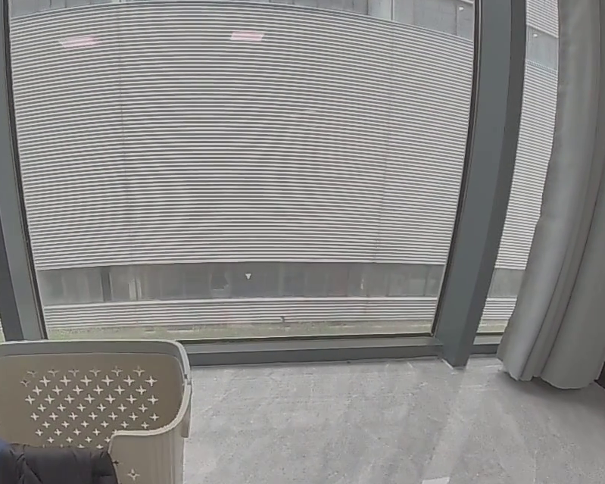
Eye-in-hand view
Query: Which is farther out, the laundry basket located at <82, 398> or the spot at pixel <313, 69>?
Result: the spot at pixel <313, 69>
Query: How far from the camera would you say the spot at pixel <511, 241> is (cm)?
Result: 145.6 cm
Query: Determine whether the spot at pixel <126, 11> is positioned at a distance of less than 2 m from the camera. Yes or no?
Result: yes
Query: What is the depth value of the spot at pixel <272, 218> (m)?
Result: 1.258 m
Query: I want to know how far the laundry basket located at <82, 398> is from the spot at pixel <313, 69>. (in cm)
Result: 107.6 cm
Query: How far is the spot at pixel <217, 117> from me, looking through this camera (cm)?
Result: 113.8 cm
